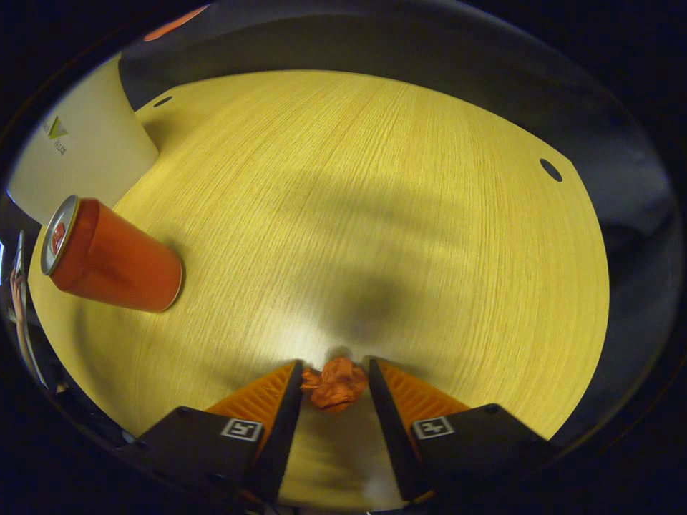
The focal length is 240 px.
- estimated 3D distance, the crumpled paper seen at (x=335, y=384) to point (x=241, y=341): 7.0 centimeters
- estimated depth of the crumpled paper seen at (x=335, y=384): 10.6 centimeters
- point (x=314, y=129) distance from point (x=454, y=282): 21.0 centimeters
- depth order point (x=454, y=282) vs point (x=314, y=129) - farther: point (x=314, y=129)
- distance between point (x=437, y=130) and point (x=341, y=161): 14.0 centimeters
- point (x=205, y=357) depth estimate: 12.5 centimeters
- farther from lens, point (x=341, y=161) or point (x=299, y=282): point (x=341, y=161)
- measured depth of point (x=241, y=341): 13.1 centimeters
